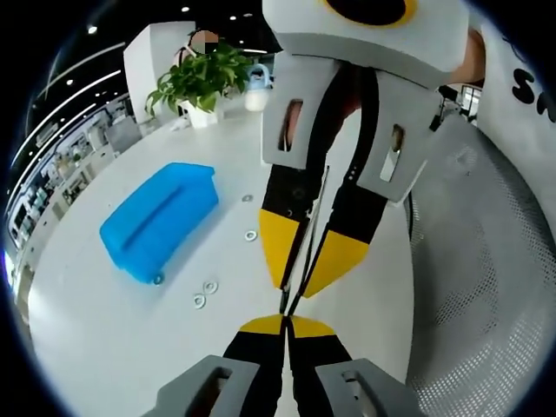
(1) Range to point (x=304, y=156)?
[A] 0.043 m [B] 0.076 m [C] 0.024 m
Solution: B
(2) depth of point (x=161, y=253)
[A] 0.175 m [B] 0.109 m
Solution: A
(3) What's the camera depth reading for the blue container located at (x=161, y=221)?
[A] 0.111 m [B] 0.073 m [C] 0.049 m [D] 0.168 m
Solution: D
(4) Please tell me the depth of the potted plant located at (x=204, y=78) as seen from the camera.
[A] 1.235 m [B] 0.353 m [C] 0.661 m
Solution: B
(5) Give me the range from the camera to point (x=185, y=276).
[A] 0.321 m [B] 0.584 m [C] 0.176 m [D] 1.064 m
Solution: C
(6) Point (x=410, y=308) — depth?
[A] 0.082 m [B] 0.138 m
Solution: B
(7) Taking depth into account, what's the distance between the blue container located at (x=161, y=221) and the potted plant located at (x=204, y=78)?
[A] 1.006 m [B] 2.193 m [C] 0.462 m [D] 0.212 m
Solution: C
